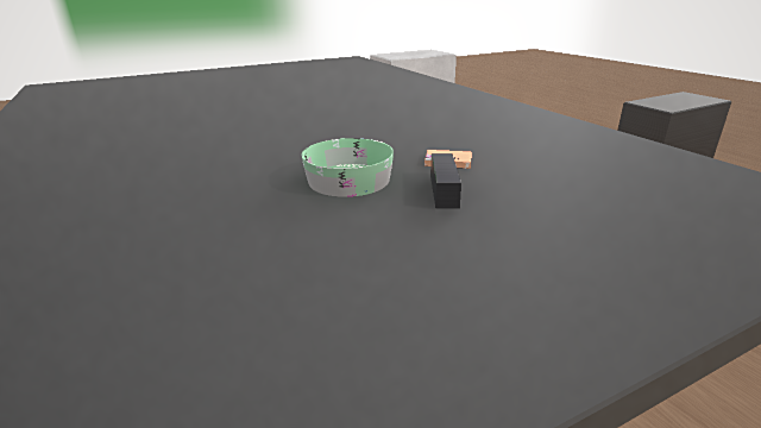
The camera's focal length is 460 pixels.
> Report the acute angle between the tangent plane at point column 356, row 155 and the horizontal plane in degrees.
~81 degrees
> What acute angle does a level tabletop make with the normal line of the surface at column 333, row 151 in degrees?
~8 degrees
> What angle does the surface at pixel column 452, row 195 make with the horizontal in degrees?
~90 degrees
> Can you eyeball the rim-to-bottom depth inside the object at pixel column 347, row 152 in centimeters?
~3 cm
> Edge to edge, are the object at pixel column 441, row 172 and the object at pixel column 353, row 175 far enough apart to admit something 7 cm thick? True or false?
false
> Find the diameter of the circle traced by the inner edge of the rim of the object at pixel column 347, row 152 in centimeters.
~10 cm
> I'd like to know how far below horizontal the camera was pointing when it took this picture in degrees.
~27 degrees
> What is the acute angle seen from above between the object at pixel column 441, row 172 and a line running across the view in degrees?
~88 degrees
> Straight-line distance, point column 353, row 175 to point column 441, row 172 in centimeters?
~9 cm
